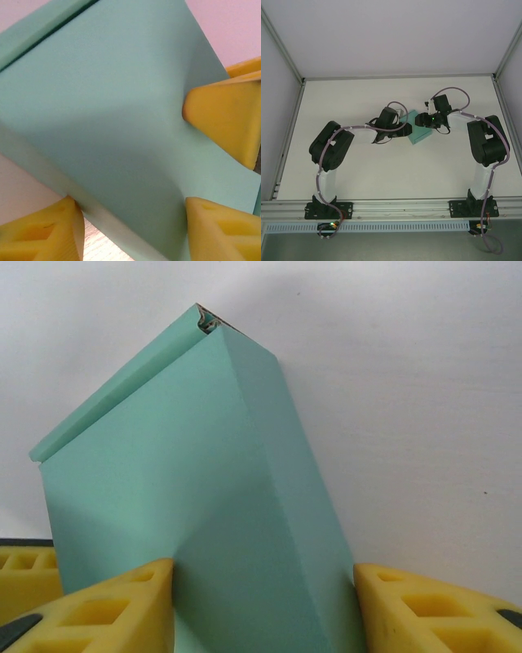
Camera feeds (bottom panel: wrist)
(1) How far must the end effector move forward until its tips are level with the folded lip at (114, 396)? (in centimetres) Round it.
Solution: 3 cm
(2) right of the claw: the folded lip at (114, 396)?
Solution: no
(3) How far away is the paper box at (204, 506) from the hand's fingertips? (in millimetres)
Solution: 29 mm
